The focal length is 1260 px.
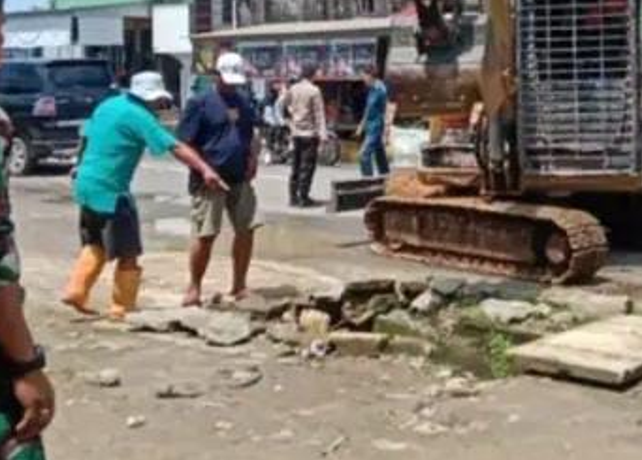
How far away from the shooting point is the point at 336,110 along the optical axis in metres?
27.4

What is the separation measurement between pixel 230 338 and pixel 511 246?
3740mm

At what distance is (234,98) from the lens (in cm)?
943

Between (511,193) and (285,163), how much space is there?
13290 mm

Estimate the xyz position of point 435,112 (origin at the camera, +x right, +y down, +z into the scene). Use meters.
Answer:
(0.98, -1.00, 10.73)

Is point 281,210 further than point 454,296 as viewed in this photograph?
Yes

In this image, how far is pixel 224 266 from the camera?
1161 cm

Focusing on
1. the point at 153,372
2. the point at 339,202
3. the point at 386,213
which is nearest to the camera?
the point at 153,372

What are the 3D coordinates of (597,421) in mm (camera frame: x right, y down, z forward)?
(1346, 933, 6136)

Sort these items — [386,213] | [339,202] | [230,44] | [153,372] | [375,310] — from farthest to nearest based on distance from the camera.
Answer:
1. [230,44]
2. [339,202]
3. [386,213]
4. [375,310]
5. [153,372]

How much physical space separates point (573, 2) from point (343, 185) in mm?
5373

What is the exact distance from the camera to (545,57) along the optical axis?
36.4 feet

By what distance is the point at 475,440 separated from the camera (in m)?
5.91

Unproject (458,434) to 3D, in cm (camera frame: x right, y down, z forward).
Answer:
(65, 97, 603)

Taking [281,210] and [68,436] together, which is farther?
[281,210]

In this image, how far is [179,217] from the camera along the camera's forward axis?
52.3 feet

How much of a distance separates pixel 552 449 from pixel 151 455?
181 centimetres

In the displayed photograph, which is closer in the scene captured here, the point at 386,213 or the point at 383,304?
the point at 383,304

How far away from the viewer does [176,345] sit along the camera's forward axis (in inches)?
322

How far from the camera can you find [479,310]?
9.02m

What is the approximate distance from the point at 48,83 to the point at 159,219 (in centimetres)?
834

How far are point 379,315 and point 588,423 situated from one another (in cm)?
313

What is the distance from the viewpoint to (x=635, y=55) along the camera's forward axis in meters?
10.9
